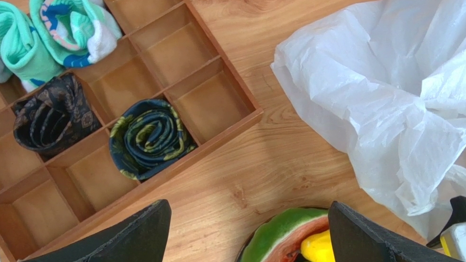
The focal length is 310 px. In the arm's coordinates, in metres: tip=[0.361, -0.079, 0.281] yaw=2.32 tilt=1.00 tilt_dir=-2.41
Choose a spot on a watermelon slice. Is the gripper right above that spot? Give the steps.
Watermelon slice: at (271, 252)
Going straight down, the gripper lands at: (244, 209)
Offset right in the image ≈ 0.029 m
Offset up in the image ≈ -0.048 m
Image right, in the arm's axes = (cos(yaw), sin(yaw)) = (cos(2.32), sin(2.32)) = (-0.681, 0.732)
Image up, in the arm's axes = (-sin(yaw), cos(yaw)) = (-0.732, -0.681)
Move = offset right × image right + offset up × image up = 0.029 × (-0.681, 0.732) + (-0.048) × (-0.732, -0.681) = (0.015, 0.054) m
Goal = tip + move = (0.361, -0.079) + (0.015, 0.054) = (0.376, -0.025) m
Distance to move = √(0.015² + 0.054²) = 0.056 m
Lined up (within 0.02 m)? 0.056 ≥ 0.02, so no
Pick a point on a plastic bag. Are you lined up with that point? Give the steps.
Plastic bag: at (382, 121)
Going straight down, the gripper lands at: (244, 209)
Offset right in the image ≈ 0.115 m
Offset up in the image ≈ 0.077 m
Image right, in the arm's axes = (cos(yaw), sin(yaw)) = (cos(2.32), sin(2.32)) = (-0.681, 0.732)
Image up, in the arm's axes = (-sin(yaw), cos(yaw)) = (-0.732, -0.681)
Move = offset right × image right + offset up × image up = 0.115 × (-0.681, 0.732) + 0.077 × (-0.732, -0.681) = (-0.135, 0.032) m
Goal = tip + move = (0.361, -0.079) + (-0.135, 0.032) = (0.226, -0.047) m
Distance to move = √((-0.135)² + 0.032²) = 0.139 m
Lined up (within 0.02 m)? 0.139 ≥ 0.02, so no
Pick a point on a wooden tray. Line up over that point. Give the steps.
Wooden tray: at (40, 198)
Going straight down, the gripper lands at: (244, 209)
Offset right in the image ≈ -0.269 m
Offset up in the image ≈ 0.011 m
Image right, in the arm's axes = (cos(yaw), sin(yaw)) = (cos(2.32), sin(2.32)) = (-0.681, 0.732)
Image up, in the arm's axes = (-sin(yaw), cos(yaw)) = (-0.732, -0.681)
Move = offset right × image right + offset up × image up = -0.269 × (-0.681, 0.732) + 0.011 × (-0.732, -0.681) = (0.175, -0.204) m
Goal = tip + move = (0.361, -0.079) + (0.175, -0.204) = (0.536, -0.283) m
Distance to move = √(0.175² + (-0.204)²) = 0.269 m
Lined up to begin with (within 0.02 m)? 0.269 ≥ 0.02, so no
